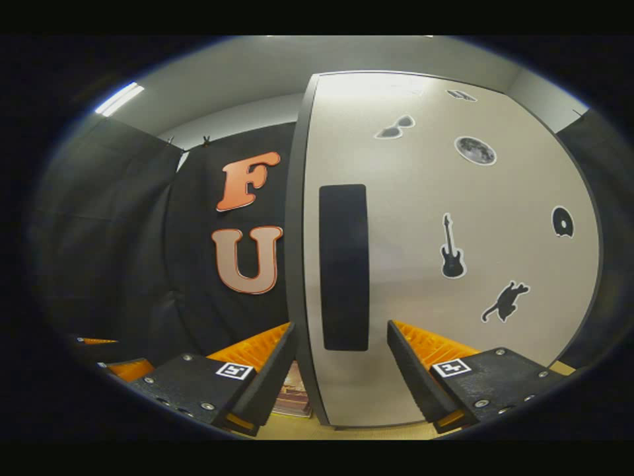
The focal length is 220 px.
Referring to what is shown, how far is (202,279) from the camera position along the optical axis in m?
0.841

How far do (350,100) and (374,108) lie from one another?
0.039m

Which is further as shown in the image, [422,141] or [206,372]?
[422,141]

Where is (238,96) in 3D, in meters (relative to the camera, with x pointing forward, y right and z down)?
(1.353, -0.741, -1.407)

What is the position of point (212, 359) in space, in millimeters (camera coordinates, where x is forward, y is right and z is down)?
(81, -56, 69)

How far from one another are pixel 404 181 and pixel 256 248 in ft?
2.296

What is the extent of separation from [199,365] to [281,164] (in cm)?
88.8

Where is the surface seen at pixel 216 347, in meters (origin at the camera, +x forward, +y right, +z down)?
(0.806, -0.507, 0.588)

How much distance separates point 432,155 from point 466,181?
0.049m

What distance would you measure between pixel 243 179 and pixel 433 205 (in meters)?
0.851

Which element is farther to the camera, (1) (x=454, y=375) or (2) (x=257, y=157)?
(2) (x=257, y=157)

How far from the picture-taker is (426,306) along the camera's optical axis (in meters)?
0.165

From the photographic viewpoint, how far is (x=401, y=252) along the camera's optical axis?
0.179 meters

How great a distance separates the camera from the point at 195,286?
836 millimetres

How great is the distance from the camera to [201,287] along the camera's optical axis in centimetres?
83.8

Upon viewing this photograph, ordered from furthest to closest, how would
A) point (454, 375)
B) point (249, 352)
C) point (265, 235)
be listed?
1. point (265, 235)
2. point (249, 352)
3. point (454, 375)

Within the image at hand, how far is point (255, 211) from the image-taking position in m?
0.820

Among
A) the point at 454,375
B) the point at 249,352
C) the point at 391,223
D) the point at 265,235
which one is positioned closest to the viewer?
the point at 454,375

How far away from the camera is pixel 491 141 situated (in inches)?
6.53

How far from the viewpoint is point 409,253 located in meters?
0.177

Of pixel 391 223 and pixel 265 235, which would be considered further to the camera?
pixel 265 235

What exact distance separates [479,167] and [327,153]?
17.4 cm

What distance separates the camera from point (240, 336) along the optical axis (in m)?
0.799
